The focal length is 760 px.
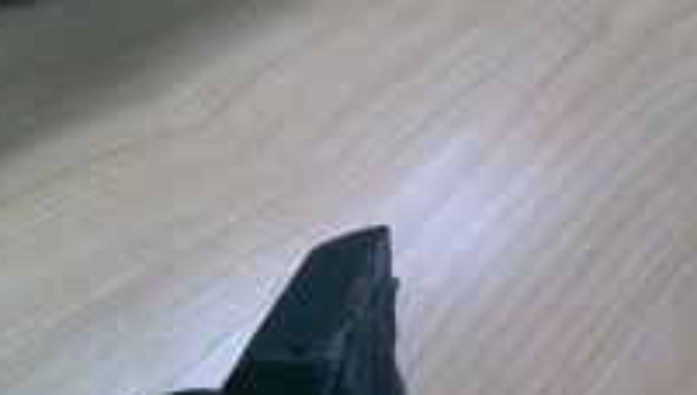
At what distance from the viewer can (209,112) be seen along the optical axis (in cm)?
21.7

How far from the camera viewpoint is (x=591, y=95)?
0.804 feet

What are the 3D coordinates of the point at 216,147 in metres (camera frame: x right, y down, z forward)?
(-0.033, -0.013, 0.211)

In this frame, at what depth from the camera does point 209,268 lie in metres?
0.189

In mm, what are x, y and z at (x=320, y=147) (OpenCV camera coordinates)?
(-7, -13, 215)

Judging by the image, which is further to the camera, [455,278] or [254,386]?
[455,278]

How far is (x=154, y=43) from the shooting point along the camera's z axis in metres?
0.229

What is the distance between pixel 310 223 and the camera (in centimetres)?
20.0

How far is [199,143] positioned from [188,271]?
0.039 metres

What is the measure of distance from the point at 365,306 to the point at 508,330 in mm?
109

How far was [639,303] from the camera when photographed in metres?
0.198

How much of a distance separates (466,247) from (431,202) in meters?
0.016

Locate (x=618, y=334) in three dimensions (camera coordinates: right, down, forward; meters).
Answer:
(0.072, 0.036, 0.192)

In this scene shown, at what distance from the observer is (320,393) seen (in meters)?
0.074

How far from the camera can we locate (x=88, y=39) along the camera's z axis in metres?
0.226

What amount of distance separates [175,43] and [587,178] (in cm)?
12.5

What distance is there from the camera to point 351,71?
0.234 metres

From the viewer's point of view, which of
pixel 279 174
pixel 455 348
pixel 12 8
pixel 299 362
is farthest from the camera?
pixel 12 8

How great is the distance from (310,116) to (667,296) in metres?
0.114

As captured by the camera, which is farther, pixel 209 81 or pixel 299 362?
pixel 209 81

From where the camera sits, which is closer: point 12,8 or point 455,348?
point 455,348

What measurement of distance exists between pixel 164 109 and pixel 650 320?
0.143 metres

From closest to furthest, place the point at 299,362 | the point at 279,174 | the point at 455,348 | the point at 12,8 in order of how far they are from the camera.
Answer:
the point at 299,362 < the point at 455,348 < the point at 279,174 < the point at 12,8
